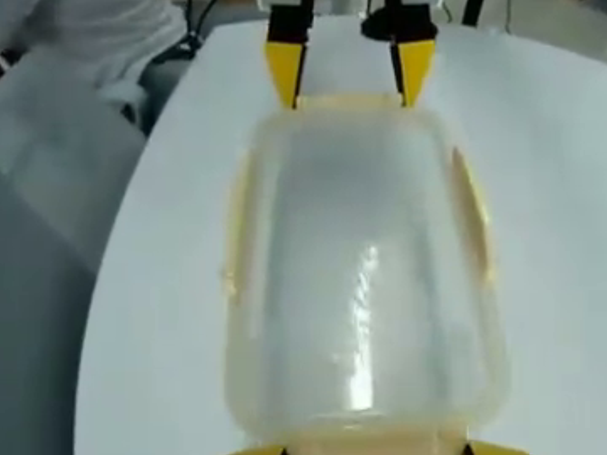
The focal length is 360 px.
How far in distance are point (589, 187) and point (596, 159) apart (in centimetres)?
5.6

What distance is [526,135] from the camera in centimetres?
30.6

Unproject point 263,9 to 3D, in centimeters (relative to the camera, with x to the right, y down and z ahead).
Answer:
(-2.8, -12.4, 17.5)

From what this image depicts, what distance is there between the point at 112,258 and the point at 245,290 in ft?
0.465

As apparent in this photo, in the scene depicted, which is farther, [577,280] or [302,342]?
[577,280]

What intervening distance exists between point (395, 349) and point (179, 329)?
14.8 centimetres

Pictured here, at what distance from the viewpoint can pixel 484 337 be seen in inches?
7.39

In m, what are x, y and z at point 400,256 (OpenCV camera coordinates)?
(0.059, 0.018, 0.211)

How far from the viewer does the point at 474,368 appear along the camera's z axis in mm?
179

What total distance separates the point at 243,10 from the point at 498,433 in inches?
40.18

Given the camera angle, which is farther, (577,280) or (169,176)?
(169,176)

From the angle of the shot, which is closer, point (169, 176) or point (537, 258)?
point (537, 258)

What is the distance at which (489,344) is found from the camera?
0.613 ft

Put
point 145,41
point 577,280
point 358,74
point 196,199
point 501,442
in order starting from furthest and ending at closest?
1. point 145,41
2. point 358,74
3. point 196,199
4. point 577,280
5. point 501,442

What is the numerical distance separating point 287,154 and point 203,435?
199mm

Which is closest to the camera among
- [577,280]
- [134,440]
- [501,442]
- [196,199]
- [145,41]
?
[501,442]

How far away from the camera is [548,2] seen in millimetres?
2414

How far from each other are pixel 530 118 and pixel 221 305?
0.357 meters

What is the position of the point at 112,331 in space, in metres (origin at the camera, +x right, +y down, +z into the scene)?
(-0.151, 0.072, 0.239)

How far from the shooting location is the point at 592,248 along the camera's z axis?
0.230 metres

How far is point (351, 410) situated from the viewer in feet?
0.560

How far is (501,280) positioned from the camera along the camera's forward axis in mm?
226

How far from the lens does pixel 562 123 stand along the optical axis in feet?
1.041
